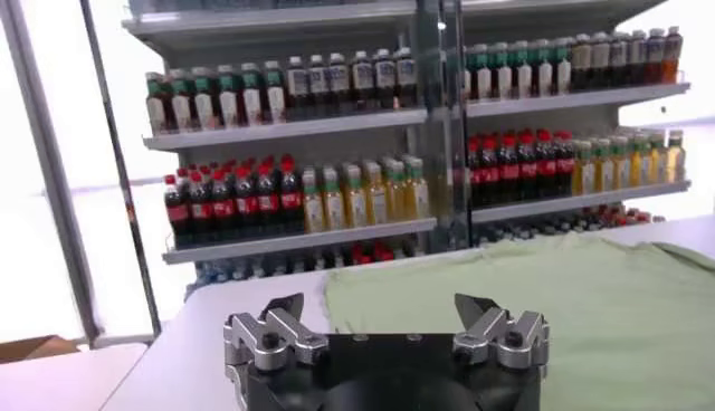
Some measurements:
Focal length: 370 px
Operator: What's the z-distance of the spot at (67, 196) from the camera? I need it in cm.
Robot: 146.9cm.
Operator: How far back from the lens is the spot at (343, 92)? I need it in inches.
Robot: 42.6in.
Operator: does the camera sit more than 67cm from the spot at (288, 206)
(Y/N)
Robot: Y.
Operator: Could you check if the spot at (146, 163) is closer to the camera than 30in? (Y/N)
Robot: N.
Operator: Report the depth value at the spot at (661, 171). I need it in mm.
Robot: 1326mm.
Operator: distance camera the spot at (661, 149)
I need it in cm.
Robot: 132.2cm.
